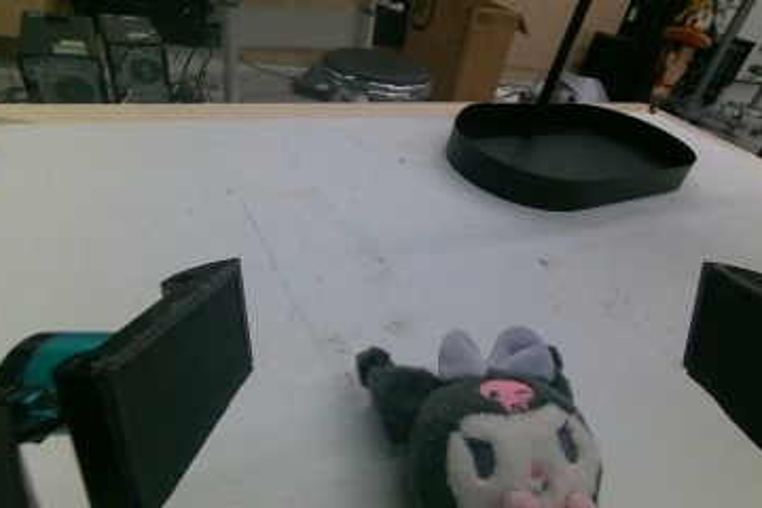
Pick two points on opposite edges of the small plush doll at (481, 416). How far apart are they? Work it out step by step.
Physical span: about 7.0 cm
Edges: (382, 416), (581, 416)
Apparent span = 581 - 382 = 199 px
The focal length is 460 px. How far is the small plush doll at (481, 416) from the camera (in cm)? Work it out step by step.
Distance = focal length * physical span / apparent span = 460 * 7.0 / 199 = 16.2 cm
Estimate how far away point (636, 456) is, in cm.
20.8
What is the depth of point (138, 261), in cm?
24.1
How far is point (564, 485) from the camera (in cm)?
13.9
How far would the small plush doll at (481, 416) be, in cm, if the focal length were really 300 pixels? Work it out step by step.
Distance = focal length * physical span / apparent span = 300 * 7.0 / 199 = 10.6 cm
